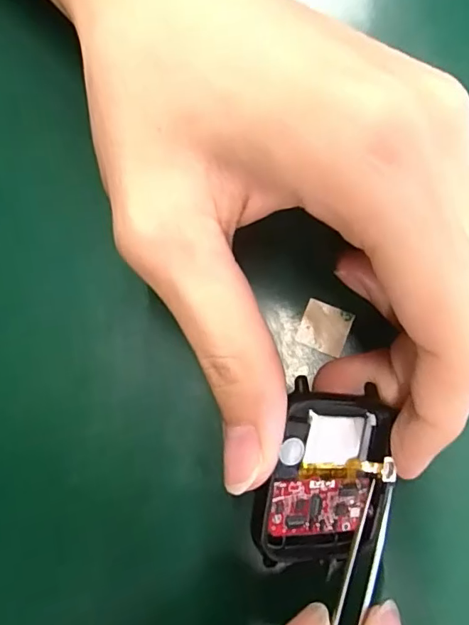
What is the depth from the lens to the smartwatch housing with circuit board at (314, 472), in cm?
13.0
